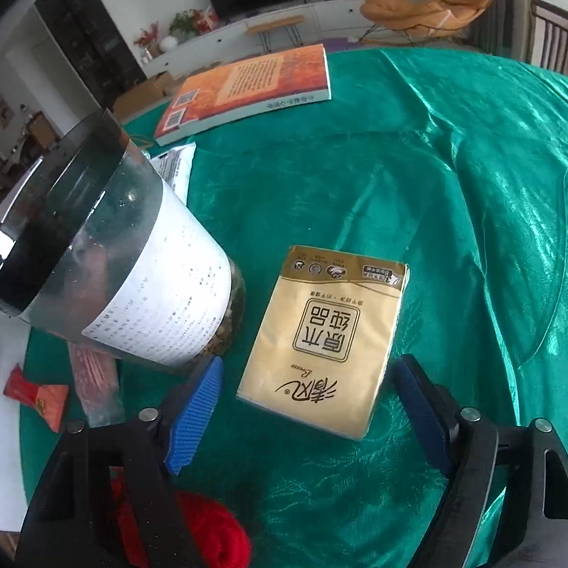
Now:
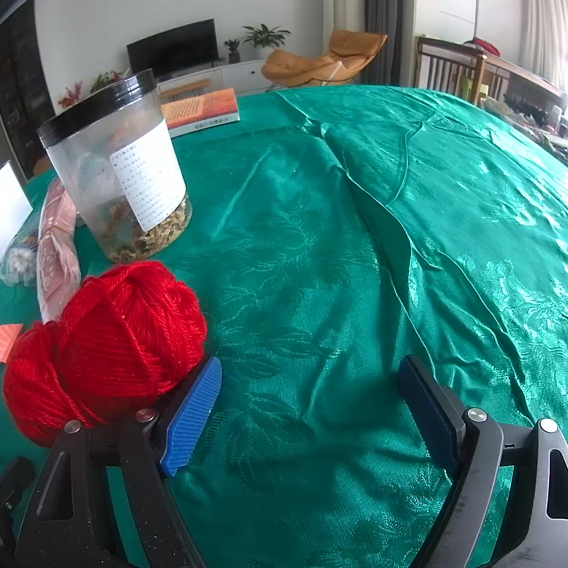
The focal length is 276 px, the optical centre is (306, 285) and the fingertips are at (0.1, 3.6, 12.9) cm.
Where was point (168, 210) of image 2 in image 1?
[205, 337]
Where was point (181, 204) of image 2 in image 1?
[225, 316]
